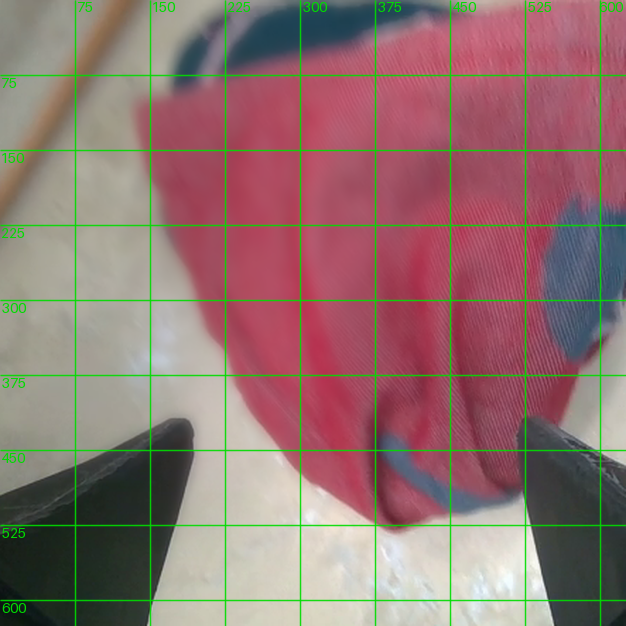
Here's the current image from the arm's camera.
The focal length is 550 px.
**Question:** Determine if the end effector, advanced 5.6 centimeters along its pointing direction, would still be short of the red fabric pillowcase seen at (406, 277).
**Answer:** yes

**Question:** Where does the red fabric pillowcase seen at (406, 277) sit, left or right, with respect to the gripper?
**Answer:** right

